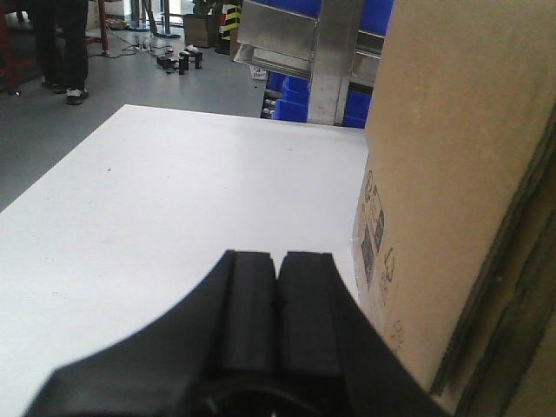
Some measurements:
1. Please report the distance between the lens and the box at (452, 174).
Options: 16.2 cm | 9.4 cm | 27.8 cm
16.2 cm
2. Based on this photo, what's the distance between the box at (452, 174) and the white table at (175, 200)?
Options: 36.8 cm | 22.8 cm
36.8 cm
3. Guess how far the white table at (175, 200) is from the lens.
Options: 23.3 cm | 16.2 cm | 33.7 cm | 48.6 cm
48.6 cm
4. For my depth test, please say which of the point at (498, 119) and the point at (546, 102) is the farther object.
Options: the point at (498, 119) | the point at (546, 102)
the point at (498, 119)
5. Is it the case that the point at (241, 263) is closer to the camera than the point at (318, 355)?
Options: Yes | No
No
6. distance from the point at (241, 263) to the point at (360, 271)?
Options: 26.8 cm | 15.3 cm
26.8 cm
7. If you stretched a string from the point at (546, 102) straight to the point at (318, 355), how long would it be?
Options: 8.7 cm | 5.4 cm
8.7 cm
